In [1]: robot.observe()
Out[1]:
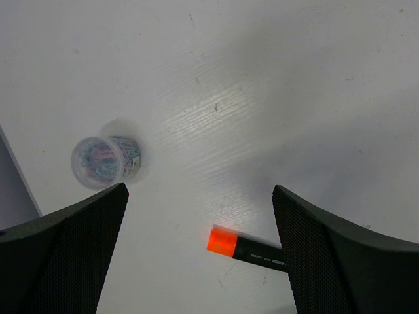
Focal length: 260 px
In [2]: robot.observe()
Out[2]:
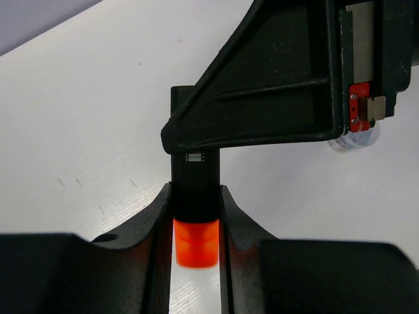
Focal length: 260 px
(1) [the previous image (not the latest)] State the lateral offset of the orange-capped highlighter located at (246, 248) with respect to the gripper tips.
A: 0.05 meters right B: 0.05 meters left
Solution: A
